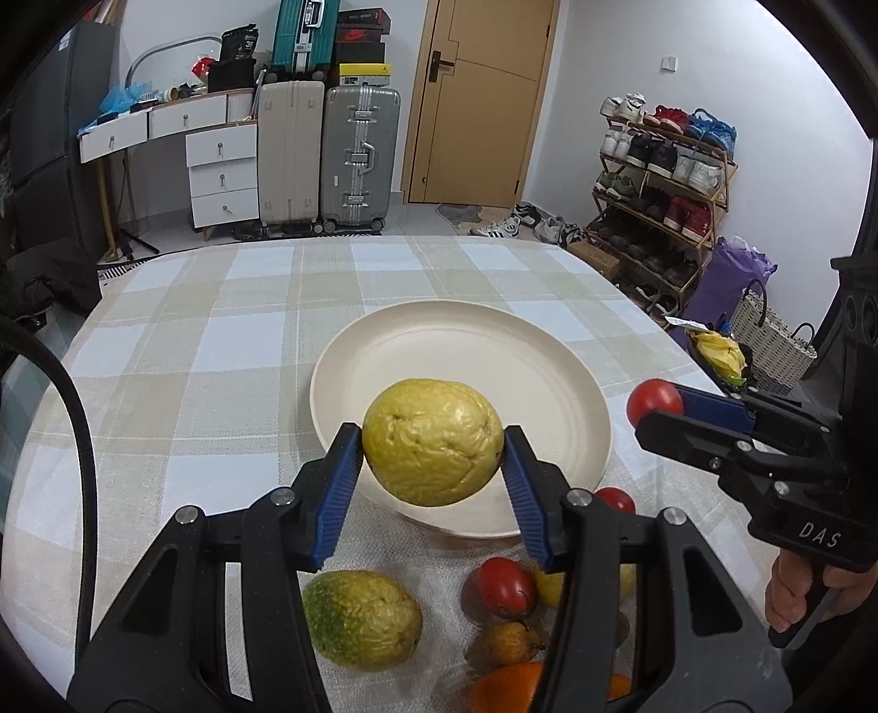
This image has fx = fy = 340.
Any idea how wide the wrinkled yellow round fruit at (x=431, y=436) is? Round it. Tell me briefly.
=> Somewhere near 5 cm.
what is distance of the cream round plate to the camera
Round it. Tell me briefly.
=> It's about 25 cm away.
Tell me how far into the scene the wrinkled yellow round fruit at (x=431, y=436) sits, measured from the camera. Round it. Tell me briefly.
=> Around 10 cm.
